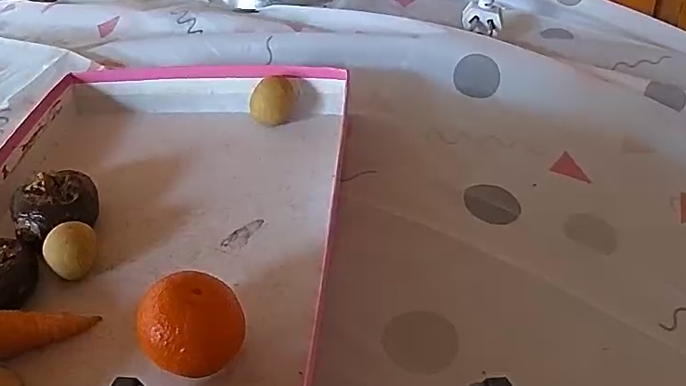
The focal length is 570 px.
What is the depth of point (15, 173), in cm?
29.3
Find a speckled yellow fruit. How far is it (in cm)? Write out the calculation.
Pixel: (71, 242)
Edge pixels: (69, 221), (69, 280)
Span in the image = 280 - 221 = 59 px
Physical span ≈ 2.6 cm
Distance = focal length * physical span / span in the image = 570 * 2.6 / 59 = 25.1 cm
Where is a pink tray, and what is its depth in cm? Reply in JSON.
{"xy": [200, 188], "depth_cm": 28.9}
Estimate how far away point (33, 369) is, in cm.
21.0
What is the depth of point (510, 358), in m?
0.214
